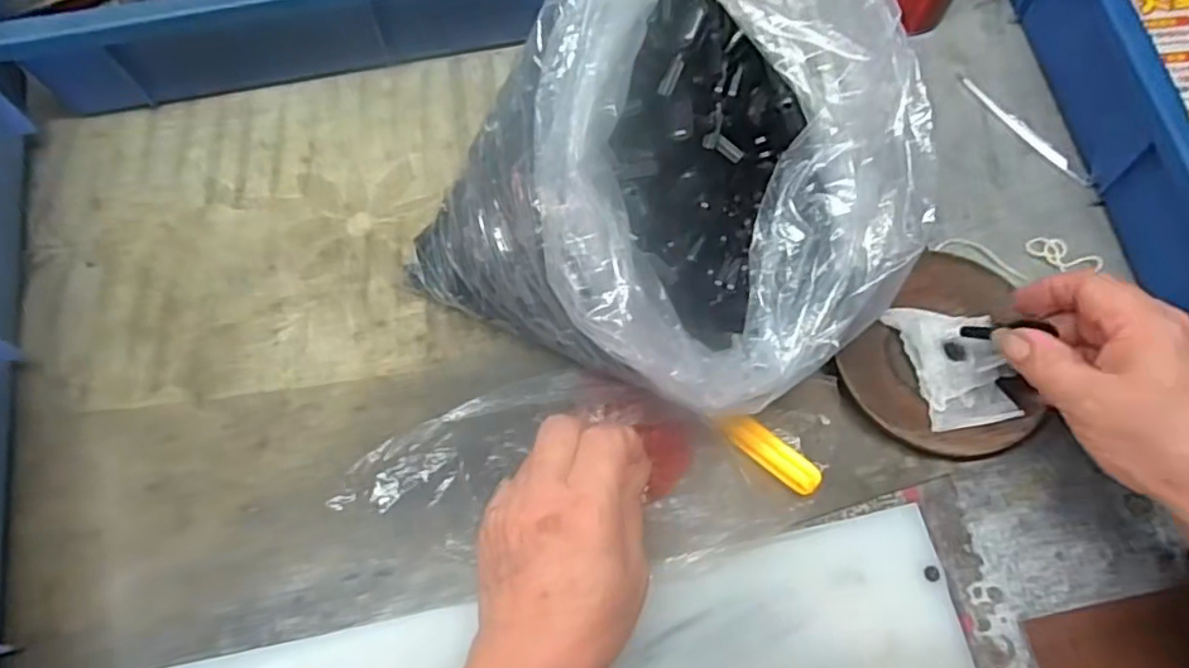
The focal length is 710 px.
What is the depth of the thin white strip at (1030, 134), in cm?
44.6
